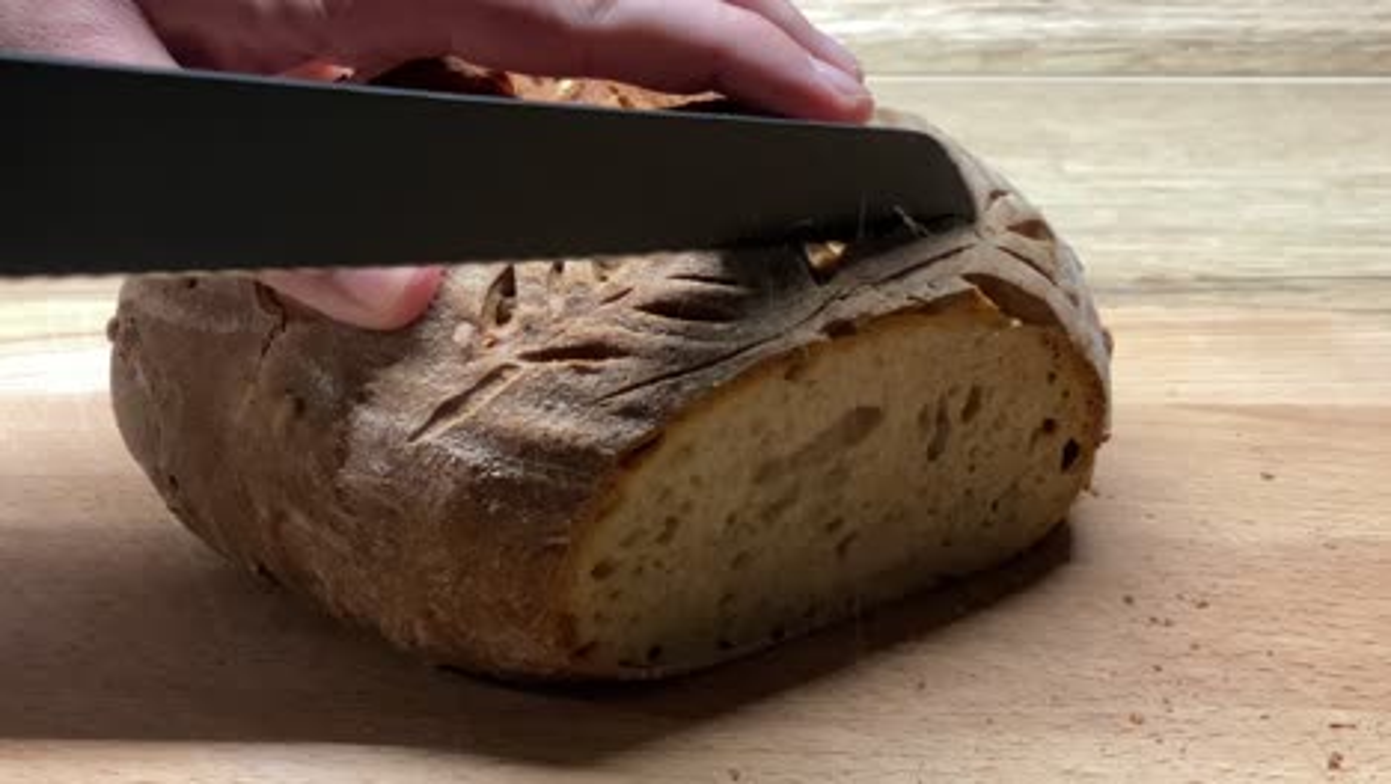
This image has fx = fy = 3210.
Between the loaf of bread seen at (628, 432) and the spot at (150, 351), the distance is 13.9 centimetres.
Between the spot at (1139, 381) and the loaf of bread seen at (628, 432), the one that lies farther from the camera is the spot at (1139, 381).
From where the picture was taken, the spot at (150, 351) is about 77.8 centimetres away.
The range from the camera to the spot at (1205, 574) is 78.4 centimetres.
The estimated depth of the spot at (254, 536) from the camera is 76.0 centimetres.
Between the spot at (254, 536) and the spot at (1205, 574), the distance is 23.1 centimetres.
